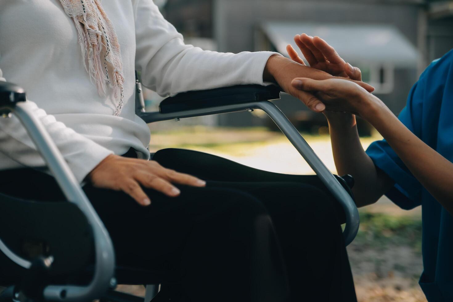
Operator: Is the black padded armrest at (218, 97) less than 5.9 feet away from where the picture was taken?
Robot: yes
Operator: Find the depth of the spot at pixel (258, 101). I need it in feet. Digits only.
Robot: 4.2
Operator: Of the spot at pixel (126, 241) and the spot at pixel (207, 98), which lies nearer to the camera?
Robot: spot at pixel (126, 241)
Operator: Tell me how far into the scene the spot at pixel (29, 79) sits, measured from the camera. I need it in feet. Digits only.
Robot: 4.0
